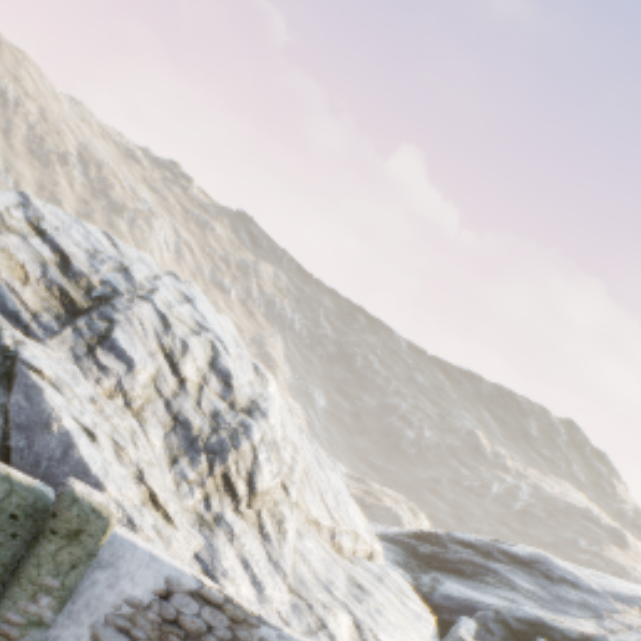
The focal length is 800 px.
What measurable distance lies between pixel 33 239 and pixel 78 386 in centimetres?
657

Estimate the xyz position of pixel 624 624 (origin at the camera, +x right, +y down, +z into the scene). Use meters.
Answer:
(9.33, 9.52, 24.95)

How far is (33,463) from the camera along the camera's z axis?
33.7ft

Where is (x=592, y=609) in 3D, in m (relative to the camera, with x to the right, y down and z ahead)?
(8.58, 9.32, 25.61)

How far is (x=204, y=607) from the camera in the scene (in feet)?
29.5

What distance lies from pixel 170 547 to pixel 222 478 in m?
4.84

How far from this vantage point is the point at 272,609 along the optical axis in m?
13.8

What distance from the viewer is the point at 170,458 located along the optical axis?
15431 millimetres

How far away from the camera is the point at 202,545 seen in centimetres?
1383

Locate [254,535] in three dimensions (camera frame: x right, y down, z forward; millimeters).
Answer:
(-1361, 4452, 15980)

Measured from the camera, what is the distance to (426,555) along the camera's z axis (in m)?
29.9

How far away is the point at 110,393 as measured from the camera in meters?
15.0

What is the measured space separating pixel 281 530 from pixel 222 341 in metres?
5.88

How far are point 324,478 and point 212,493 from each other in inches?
407

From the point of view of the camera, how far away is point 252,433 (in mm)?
18240

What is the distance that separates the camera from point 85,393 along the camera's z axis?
1266cm
